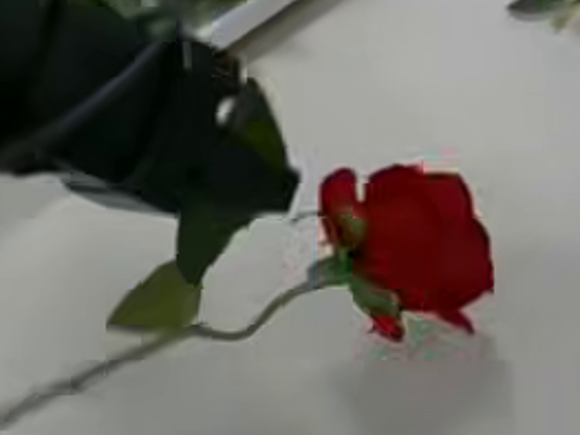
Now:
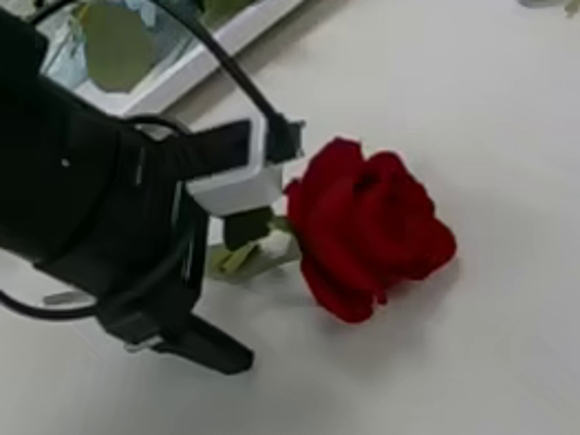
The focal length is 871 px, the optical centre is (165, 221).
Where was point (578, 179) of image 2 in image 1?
[551, 191]
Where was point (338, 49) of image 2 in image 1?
[332, 46]
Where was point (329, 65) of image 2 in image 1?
[323, 61]
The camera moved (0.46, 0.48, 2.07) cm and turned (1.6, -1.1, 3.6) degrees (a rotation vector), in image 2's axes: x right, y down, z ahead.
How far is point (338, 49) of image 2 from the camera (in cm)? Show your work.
In image 1: (332, 46)
Lens distortion: small
With the camera's turn undone = (332, 46) rotated by (-1.6, 1.1, -3.6) degrees = (338, 60)
Parallax in y = 60 - 49 = 11 px
Pixels from centre = 60 - 221 = -161 px
Depth = (focal length · move down - pixels from centre · move ahead) / parallax = (871 · 0.48 - (-161) · 2.07) / 11 = (418.08 - (-333.27)) / 11 = 751.35 / 11 = 68.3 cm
